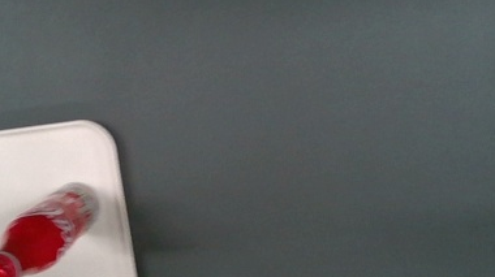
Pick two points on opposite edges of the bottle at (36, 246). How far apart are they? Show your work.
True size: about 4.7 cm
Edge pixels: (17, 218), (50, 266)
Apparent size = sqrt((50 - 17)^2 + (266 - 218)^2) = 58 px
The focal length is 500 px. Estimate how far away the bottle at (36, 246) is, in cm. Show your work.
Depth = focal length * true size / apparent size = 500 * 4.7 / 58 = 40.5 cm
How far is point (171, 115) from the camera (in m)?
0.489
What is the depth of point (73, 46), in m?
0.478
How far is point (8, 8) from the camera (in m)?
0.475
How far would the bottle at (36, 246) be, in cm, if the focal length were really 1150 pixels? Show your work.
Depth = focal length * true size / apparent size = 1150 * 4.7 / 58 = 93.2 cm
